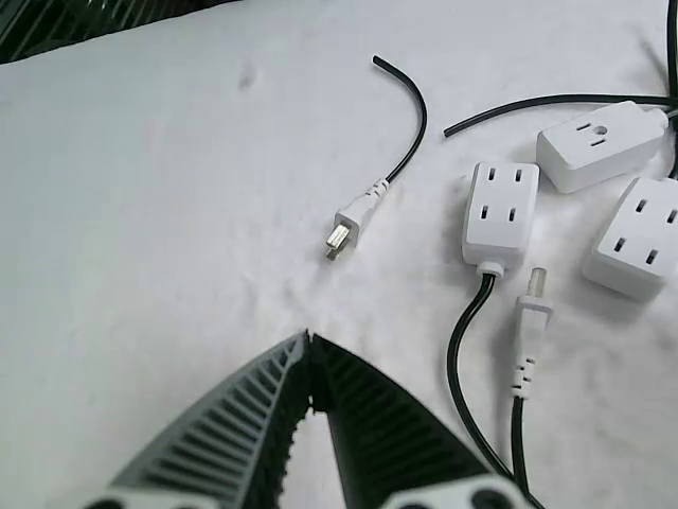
**Question:** How far from the camera would you say pixel (20, 124) is, in mm? Answer in JSON.
**Answer:** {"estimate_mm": 323}

**Question:** Which of these is closer to the viewer: pixel (34, 400) or pixel (190, 144)? Answer in JSON.
**Answer:** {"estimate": "pixel (34, 400)"}

**Question:** Okay, pixel (535, 284) versus pixel (39, 77): which one's closer to the camera? Answer in JSON.
**Answer:** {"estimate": "pixel (535, 284)"}

**Question:** What is the direct line distance between pixel (34, 400) and pixel (20, 124), in mm? Answer in JSON.
**Answer:** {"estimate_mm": 197}

**Question:** Q: distance between pixel (568, 58) and pixel (305, 16), in mm? Answer in JSON.
**Answer:** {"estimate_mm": 160}

**Question:** From the viewpoint of this shot, is pixel (568, 58) under 500 mm away? Answer in JSON.
**Answer:** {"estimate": true}

**Question:** Measure pixel (39, 77) to pixel (535, 284), straight line. I need it in mm. Answer in JSON.
**Answer:** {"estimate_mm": 352}

